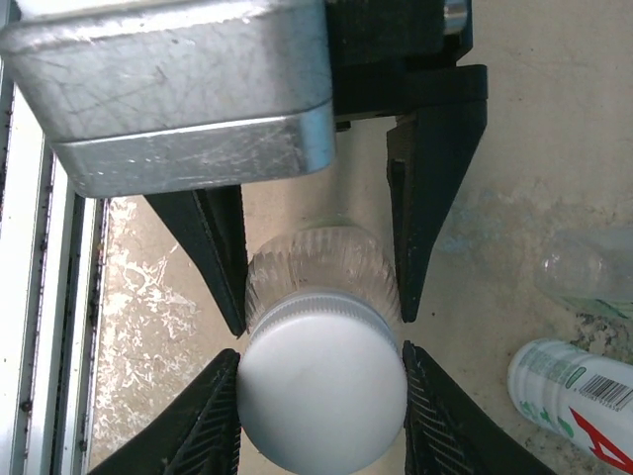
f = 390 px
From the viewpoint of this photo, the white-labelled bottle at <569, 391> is 9.7 in away.
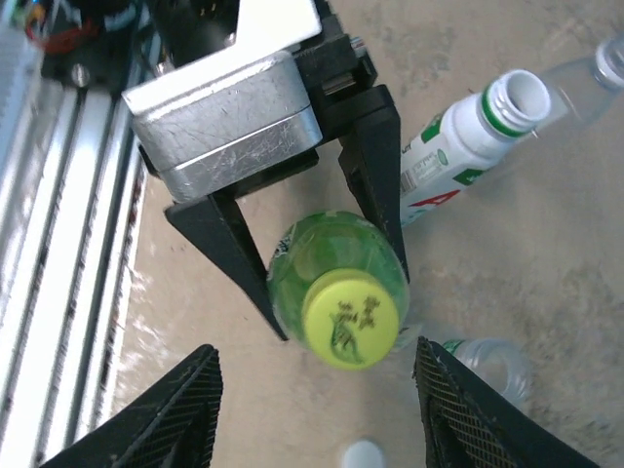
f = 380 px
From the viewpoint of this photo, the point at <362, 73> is 6.1 in away.
